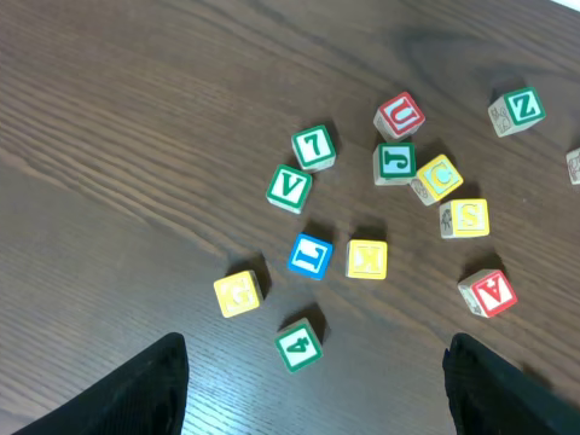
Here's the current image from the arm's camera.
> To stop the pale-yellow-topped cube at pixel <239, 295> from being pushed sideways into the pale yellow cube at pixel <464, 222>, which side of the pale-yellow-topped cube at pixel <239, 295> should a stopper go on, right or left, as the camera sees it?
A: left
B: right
B
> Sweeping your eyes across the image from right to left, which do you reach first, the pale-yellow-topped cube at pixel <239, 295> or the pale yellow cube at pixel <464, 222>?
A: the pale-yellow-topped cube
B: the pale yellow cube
B
